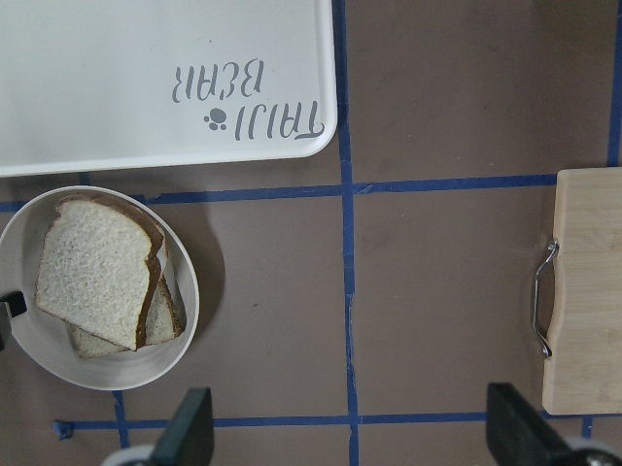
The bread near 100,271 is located 12.4 inches from the end effector's fingertips.
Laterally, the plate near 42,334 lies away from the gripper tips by 11.0 inches left.
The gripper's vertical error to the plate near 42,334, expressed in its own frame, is 2.7 inches down.
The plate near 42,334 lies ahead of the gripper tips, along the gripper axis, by 10.7 inches.
